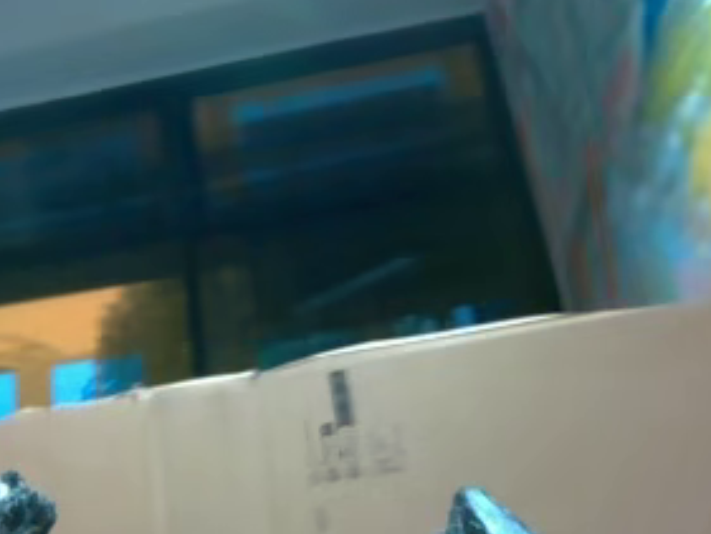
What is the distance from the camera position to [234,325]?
113.07 inches

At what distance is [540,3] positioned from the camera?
2125mm

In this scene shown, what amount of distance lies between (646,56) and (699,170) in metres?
0.255

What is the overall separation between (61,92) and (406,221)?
4.410 ft

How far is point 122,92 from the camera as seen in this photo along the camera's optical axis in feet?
10.066

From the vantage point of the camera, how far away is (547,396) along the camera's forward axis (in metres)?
0.966

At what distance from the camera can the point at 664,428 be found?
946 mm

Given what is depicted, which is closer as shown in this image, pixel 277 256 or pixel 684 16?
pixel 684 16

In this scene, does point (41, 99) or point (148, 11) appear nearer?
point (148, 11)

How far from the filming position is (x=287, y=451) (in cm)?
97.1

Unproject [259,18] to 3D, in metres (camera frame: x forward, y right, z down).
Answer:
(2.652, -0.320, -0.819)

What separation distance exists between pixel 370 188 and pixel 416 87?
404mm

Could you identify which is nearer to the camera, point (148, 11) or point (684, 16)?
point (684, 16)

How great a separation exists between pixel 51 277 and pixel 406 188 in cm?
133.8

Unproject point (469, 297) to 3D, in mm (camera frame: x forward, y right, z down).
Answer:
(2816, 368, 97)

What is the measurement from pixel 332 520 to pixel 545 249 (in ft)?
6.484

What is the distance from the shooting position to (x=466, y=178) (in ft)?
9.491

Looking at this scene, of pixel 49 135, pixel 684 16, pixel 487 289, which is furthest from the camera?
pixel 49 135

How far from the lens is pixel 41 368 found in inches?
113.55

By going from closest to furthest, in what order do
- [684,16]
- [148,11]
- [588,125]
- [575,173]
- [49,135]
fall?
[684,16] → [588,125] → [575,173] → [148,11] → [49,135]

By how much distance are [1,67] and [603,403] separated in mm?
2456

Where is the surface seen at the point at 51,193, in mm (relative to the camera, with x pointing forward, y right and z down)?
(2996, -1155, -278)

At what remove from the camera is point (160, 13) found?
255.1cm
